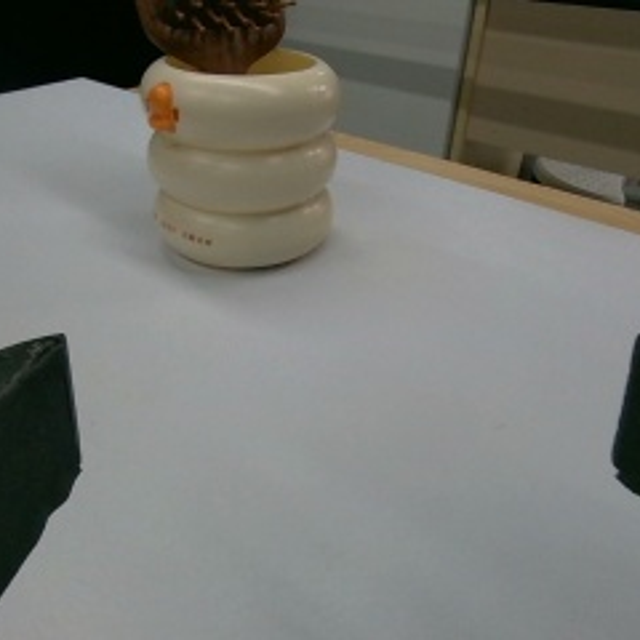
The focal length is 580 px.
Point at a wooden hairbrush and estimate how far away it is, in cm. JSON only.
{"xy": [217, 33], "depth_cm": 28.9}
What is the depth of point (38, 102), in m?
0.575
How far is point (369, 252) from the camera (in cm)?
34.0
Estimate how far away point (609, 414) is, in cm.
23.2
